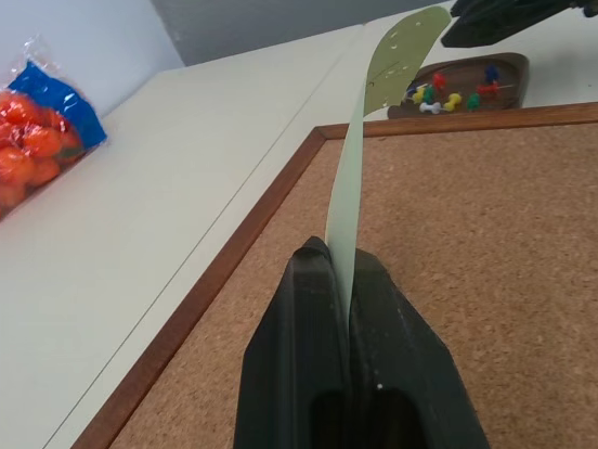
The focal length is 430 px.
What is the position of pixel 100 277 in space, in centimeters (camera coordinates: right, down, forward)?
(-14.7, 3.9, 31.2)

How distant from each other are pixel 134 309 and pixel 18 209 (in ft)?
1.038

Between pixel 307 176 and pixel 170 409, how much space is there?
16.9 centimetres

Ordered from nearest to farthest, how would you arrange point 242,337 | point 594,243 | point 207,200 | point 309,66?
point 594,243, point 242,337, point 207,200, point 309,66

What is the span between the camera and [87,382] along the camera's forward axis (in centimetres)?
23.4

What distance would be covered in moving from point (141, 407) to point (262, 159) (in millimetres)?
221

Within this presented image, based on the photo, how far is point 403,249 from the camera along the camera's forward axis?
20.9 centimetres

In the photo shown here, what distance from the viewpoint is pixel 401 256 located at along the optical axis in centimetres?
20.5

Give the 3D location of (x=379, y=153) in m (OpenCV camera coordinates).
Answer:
(0.054, -0.047, 0.284)

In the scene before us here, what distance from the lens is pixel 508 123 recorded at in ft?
0.829

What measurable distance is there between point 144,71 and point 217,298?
2.123 feet

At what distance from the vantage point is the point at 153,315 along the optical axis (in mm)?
257

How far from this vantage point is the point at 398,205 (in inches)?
9.26

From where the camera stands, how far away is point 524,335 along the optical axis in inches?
6.06

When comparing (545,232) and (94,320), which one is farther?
(94,320)

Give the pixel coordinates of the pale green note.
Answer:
[347,190]

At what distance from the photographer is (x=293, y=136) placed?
37.7cm

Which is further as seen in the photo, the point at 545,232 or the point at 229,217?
the point at 229,217
